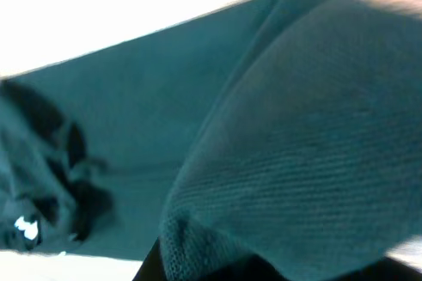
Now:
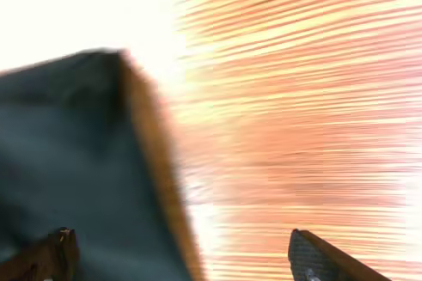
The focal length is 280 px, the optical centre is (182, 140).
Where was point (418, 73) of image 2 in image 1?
out of view
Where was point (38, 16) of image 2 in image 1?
[191, 8]
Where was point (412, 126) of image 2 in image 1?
out of view
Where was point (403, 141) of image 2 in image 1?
out of view
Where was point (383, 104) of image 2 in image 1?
out of view
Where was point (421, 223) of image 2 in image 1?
out of view
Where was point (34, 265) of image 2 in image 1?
on the gripper
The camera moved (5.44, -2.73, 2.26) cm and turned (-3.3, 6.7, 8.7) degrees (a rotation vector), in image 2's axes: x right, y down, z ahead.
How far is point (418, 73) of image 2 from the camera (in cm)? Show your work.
Match in image 1: out of view, so can't triangulate
Depth ≈ 11.8 cm
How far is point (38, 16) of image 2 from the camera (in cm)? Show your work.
Match in image 1: (191, 8)
Lens distortion: small
With the camera's turn undone = (191, 8) rotated by (3.3, -6.7, -8.7) degrees = (136, -11)
Disparity in x = 136 − 38 = 98 px
Pixels from centre = 136 − 182 = -46 px
Depth = (focal length × move right − pixels from centre × move ahead) / disparity = (280 × 5.44 − (-46) × 2.26) / 98 = (1523.2 − (-103.96)) / 98 = 1627.16 / 98 = 16.6 cm
